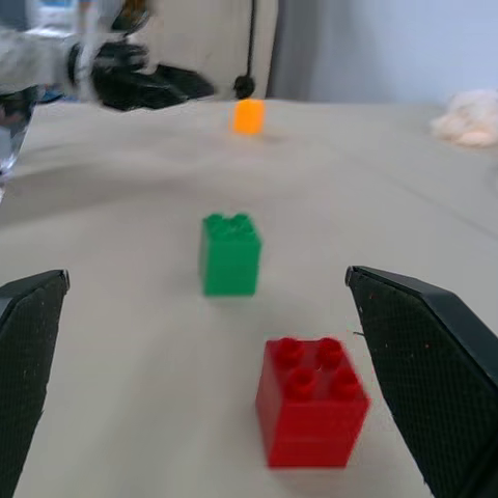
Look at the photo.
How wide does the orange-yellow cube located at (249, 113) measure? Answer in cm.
4.2 centimetres
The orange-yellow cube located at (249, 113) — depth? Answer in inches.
22.2 inches
